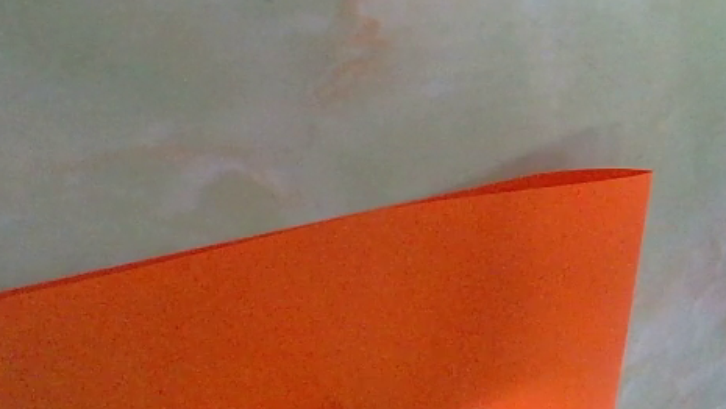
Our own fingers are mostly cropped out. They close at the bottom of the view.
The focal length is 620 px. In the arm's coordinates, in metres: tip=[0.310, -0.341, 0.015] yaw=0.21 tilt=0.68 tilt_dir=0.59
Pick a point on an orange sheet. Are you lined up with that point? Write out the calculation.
Orange sheet: at (476, 298)
Where the gripper would land if lowered straight down: (409, 403)
Error right in the image ≈ 0.011 m
Error up in the image ≈ 0.016 m
Image right, in the arm's axes = (cos(yaw), sin(yaw)) = (cos(0.21), sin(0.21)) = (0.978, 0.208)
Image up, in the arm's axes = (-sin(yaw), cos(yaw)) = (-0.208, 0.978)
Move = error right × image right + error up × image up = 0.011 × (0.978, 0.208) + 0.016 × (-0.208, 0.978) = (0.007, 0.018) m
Goal = tip + move = (0.310, -0.341) + (0.007, 0.018) = (0.317, -0.323) m
Distance to move = √(0.007² + 0.018²) = 0.019 m
Lined up (within 0.02 m)? 0.019 < 0.02, so yes
